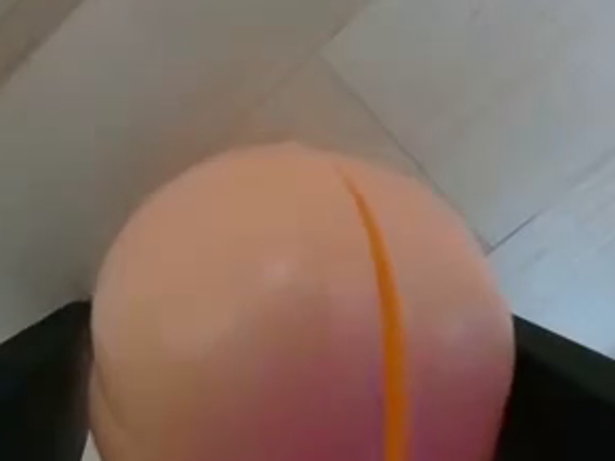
**Let me know the depth of the surface at <348, 19>. Reply in plain English.**
It's roughly 9 cm from the lens.

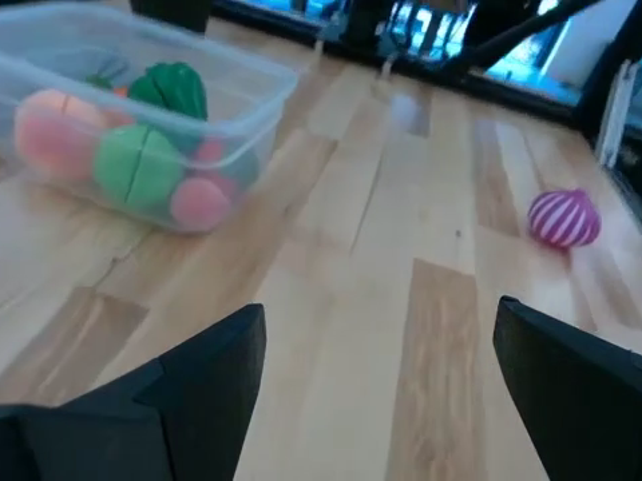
**Let me know the depth of the surface at <518, 456>. Reply in plain English.**
It's roughly 20 cm from the lens.

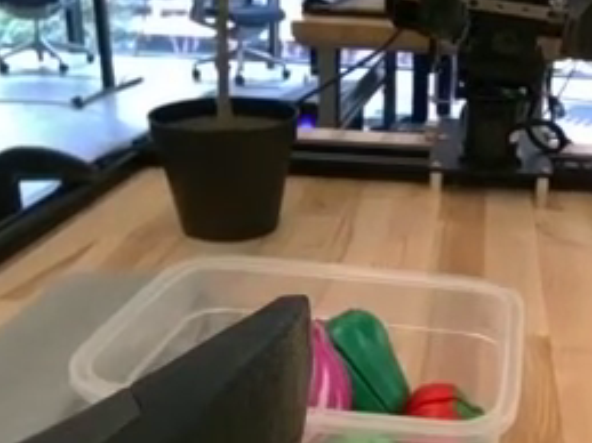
**Let me know the depth of the surface at <88, 252>. Reply in plain English.**
It's roughly 62 cm from the lens.

